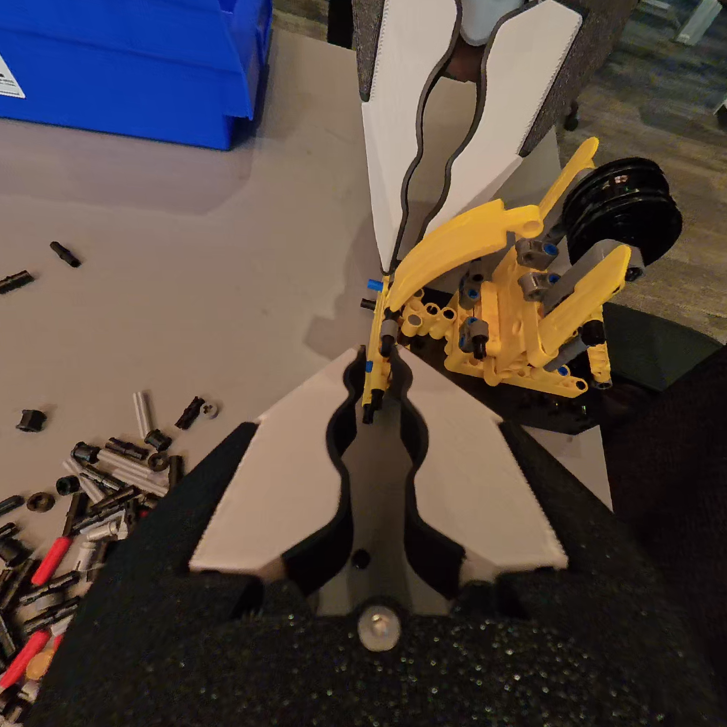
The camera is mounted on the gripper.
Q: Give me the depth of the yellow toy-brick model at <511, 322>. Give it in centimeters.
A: 14.7 centimeters
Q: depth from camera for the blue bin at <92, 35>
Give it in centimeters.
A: 21.3 centimeters
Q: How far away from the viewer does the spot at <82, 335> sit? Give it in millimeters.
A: 191 millimeters
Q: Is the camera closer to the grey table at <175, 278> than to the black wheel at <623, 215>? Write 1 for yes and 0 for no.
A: 0
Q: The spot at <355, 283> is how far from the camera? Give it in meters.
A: 0.232 meters
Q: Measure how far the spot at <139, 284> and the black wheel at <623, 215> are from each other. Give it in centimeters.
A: 21.9 centimeters
